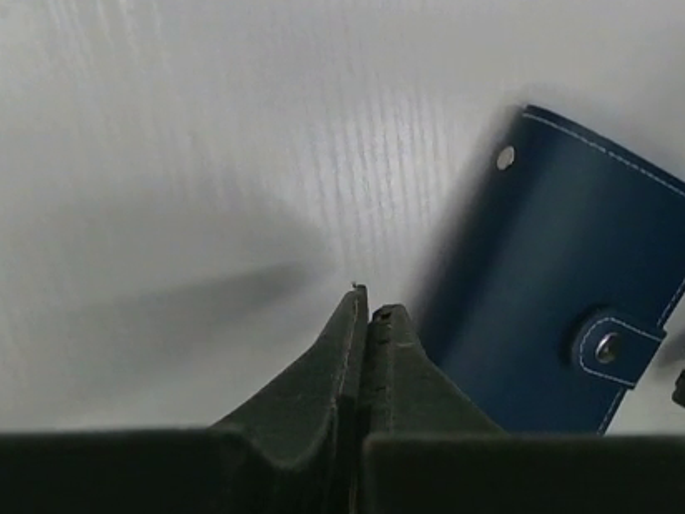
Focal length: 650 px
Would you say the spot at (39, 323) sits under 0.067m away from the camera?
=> No
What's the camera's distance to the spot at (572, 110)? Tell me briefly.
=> 0.175m, roughly.
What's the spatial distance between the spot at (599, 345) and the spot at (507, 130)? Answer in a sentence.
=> My estimate is 0.066m.
